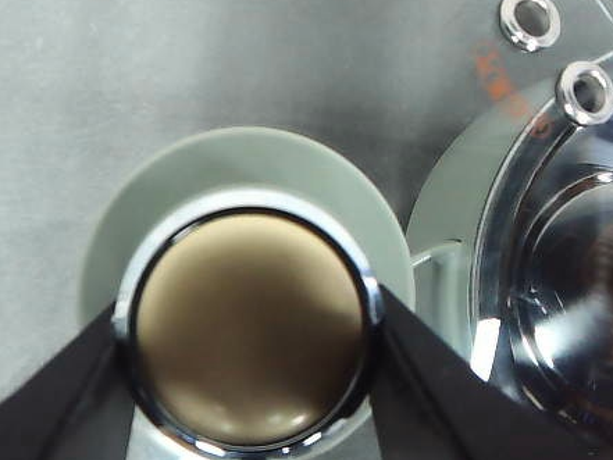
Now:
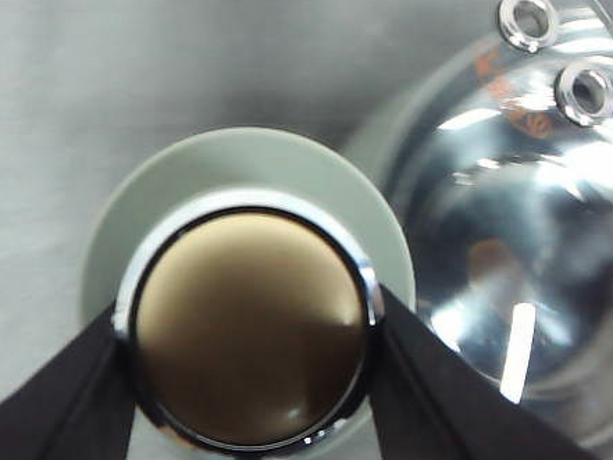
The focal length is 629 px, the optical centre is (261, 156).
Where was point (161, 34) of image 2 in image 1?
[270, 25]
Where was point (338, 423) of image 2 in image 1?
on the gripper
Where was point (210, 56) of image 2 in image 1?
[316, 49]
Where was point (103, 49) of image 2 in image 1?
[212, 38]
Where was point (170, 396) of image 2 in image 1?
moved
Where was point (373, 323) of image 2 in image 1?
on the gripper
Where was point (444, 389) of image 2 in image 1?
on the gripper
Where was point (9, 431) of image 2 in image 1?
on the gripper
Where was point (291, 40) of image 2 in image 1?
[399, 38]
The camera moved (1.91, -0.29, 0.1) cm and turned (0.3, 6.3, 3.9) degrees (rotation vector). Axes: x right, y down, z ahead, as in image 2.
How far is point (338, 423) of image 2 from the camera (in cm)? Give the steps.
Match in image 1: it moves with the camera, so can't triangulate
Depth ≈ 10.1 cm
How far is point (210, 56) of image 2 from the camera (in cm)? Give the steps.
Match in image 1: (316, 49)
Lens distortion: small
Without the rotation = (316, 49) rotated by (-0.3, -6.3, -3.9) degrees = (239, 52)
Parallax in x = 239 - 210 = 29 px
Pixels from centre = 239 - 261 = -22 px
Depth = (focal length · move right - pixels from centre · move ahead) / parallax = (629 · 1.91 - (-22) · 0.1) / 29 = (1201.39 - (-2.2)) / 29 = 1203.59 / 29 = 41.5 cm
